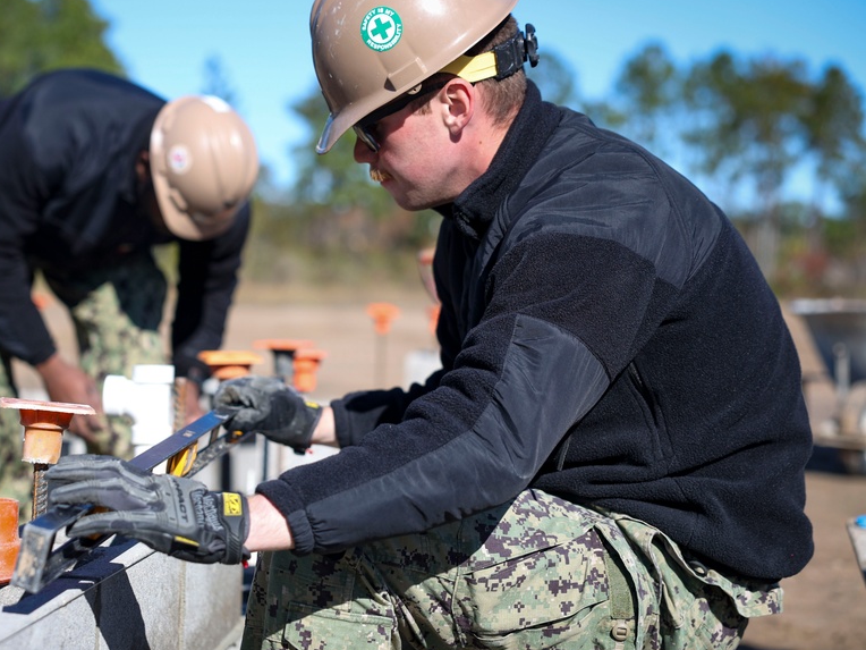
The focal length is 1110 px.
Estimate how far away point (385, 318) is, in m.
7.598
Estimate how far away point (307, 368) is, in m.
4.930
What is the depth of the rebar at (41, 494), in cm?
268.4
